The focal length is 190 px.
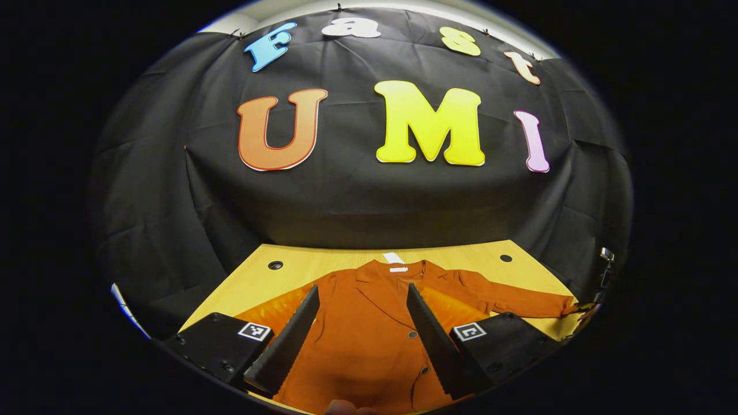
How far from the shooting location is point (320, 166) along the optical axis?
560mm

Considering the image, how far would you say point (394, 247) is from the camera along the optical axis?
686 mm

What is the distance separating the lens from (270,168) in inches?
21.68

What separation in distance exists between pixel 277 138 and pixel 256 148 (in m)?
0.091

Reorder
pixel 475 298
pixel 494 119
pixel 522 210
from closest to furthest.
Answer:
pixel 475 298 → pixel 494 119 → pixel 522 210

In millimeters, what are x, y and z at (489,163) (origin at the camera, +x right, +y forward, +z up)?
(427, 532, 183)

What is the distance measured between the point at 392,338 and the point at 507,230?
0.714 meters

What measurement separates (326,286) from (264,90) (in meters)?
0.802

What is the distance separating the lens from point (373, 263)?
0.596m

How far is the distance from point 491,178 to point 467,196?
0.408 feet

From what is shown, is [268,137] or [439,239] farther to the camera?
[439,239]

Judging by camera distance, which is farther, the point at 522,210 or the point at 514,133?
the point at 522,210

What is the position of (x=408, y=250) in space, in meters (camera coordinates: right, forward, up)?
(0.154, 0.678, -0.178)

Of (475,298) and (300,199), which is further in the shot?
(300,199)

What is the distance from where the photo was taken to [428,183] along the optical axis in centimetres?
55.2

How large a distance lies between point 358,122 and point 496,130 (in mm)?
502

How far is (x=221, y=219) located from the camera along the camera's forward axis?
60.4 centimetres

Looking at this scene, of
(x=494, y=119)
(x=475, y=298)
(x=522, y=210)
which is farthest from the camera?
(x=522, y=210)

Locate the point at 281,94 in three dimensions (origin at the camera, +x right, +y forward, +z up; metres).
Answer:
(-0.311, 0.482, 0.469)

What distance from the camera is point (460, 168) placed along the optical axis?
1.766 ft

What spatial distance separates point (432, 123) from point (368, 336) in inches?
26.36

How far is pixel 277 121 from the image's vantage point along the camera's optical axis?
510mm

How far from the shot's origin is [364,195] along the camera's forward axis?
1.942 feet
